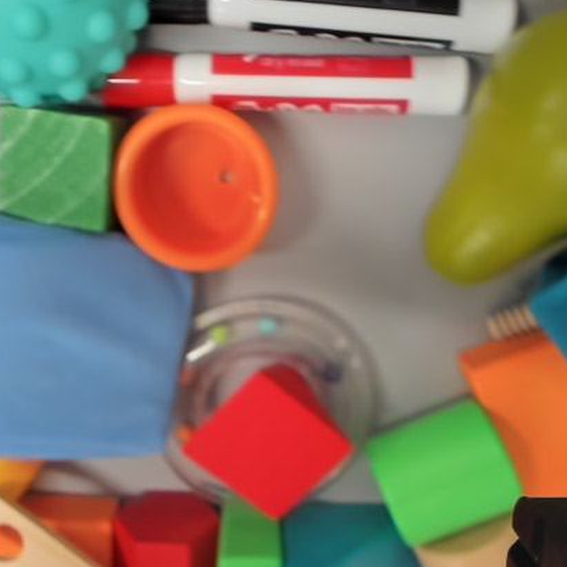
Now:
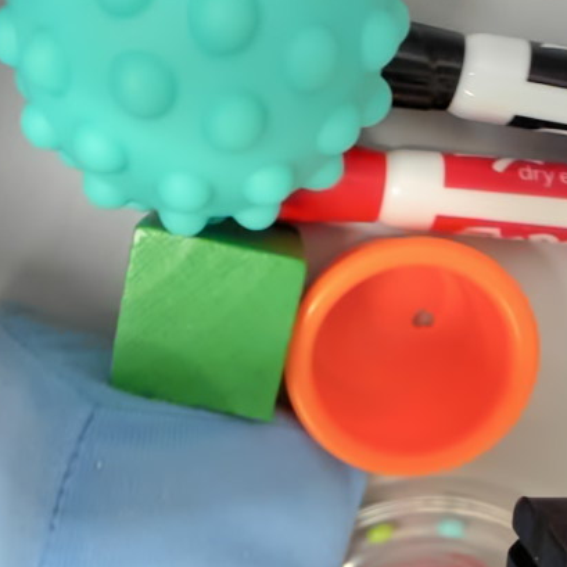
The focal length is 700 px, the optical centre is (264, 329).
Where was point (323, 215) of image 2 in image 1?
[137, 101]
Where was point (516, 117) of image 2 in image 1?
[252, 23]
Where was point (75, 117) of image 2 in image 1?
out of view
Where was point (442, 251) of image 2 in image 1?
[205, 113]
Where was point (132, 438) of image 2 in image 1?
[9, 242]
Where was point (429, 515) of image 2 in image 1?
[248, 316]
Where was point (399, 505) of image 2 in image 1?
[226, 310]
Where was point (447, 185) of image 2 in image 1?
[214, 73]
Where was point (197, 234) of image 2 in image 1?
[36, 106]
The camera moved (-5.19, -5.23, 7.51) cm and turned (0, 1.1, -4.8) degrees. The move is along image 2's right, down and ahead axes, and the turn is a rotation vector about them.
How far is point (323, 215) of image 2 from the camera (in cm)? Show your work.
Same point in image 1: (137, 101)
Lens distortion: small
Corrected for the turn = (137, 101) rotated by (0, -1.1, 4.8) degrees = (143, 90)
Disparity in x = 143 - 323 = -180 px
Pixels from centre = 143 - 264 = -121 px
Depth = (focal length × move right - pixels from centre × move ahead) / disparity = (700 × (-5.19) - (-121) × 7.51) / (-180) = (-3633 - (-908.71)) / (-180) = -2724.29 / (-180) = 15.1 cm
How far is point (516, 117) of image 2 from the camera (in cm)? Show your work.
Same point in image 1: (252, 23)
Lens distortion: small
Corrected for the turn = (252, 23) rotated by (0, -1.1, 4.8) degrees = (264, 22)
Disparity in x = 264 - 516 = -252 px
Pixels from centre = 264 - 264 = 0 px
Depth = (focal length × move right - pixels from centre × move ahead) / disparity = (700 × (-5.19) - 0 × 7.51) / (-252) = (-3633 - 0) / (-252) = -3633 / (-252) = 14.4 cm
